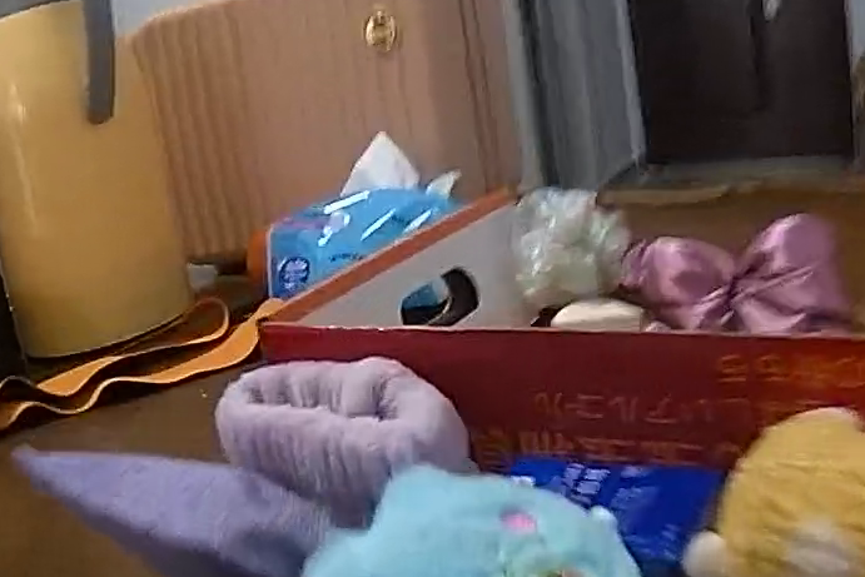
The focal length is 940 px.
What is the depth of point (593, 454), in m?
0.308
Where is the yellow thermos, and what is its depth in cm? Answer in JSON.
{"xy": [70, 153], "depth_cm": 56.2}
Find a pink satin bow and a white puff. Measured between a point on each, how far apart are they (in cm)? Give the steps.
Pink satin bow: pixel (740, 278), depth ≈ 43.4 cm
White puff: pixel (571, 240), depth ≈ 47.7 cm
Gap across the image ≈ 8.3 cm
Depth gap = 47.7 − 43.4 = 4.3 cm
Total distance = √(gap across the image² + depth gap²) = √(8.3² + 4.3²) = 9.3 cm
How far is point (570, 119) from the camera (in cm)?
414.1
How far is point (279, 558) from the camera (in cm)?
24.7
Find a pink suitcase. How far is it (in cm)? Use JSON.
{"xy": [327, 78], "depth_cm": 66.3}
